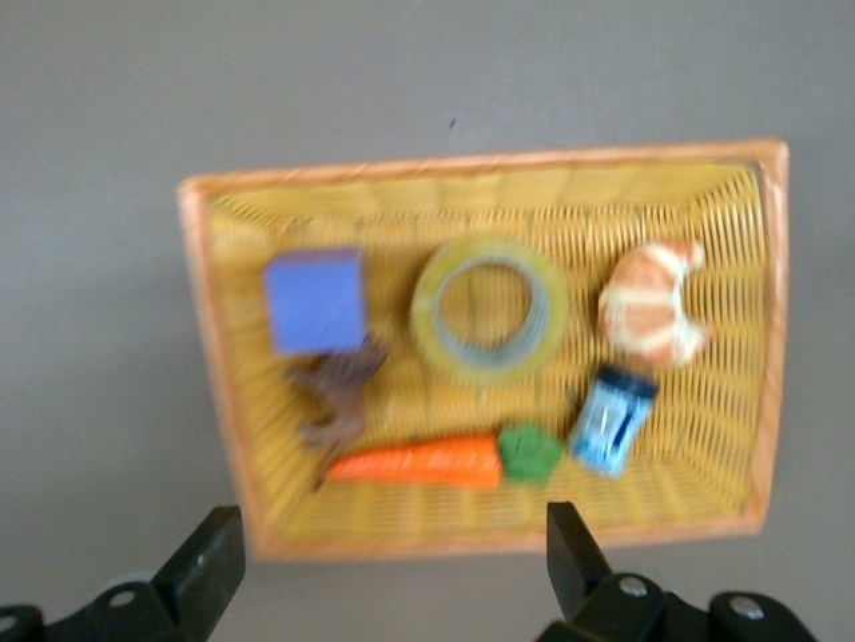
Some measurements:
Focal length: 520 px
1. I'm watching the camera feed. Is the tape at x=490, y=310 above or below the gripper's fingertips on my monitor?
The tape at x=490, y=310 appears above the gripper's fingertips in the picture.
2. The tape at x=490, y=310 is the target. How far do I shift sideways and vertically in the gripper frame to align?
It's 2.4 inches right and 1.6 inches up in the gripper's frame.
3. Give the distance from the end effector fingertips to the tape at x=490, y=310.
The tape at x=490, y=310 is 10.4 inches away.
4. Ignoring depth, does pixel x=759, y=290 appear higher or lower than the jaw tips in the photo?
Pixel x=759, y=290 is higher in the photo.
